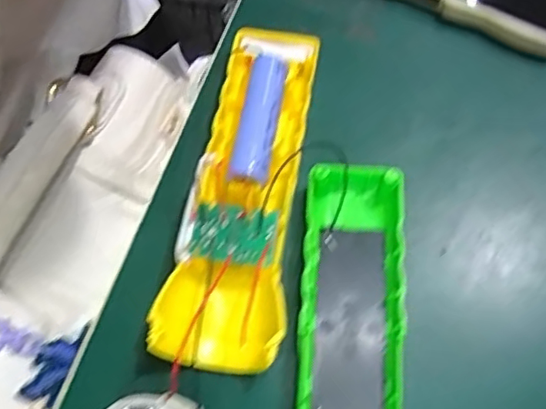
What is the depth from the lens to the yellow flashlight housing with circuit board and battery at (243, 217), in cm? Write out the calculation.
Edge pixels: (306, 34), (201, 370)
True size across the line of sight ≈ 16.0 cm
Apparent size = √((306 − 201)² + (370 − 34)²) = 352 px
Focal length ≈ 590 px
Distance from the camera = focal length × true size / apparent size = 590 × 16.0 / 352 = 26.8 cm
